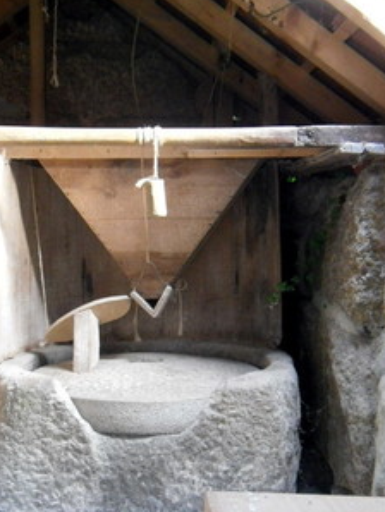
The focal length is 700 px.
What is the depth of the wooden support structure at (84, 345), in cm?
372.4
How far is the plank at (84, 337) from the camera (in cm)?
372.4
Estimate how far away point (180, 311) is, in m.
3.672
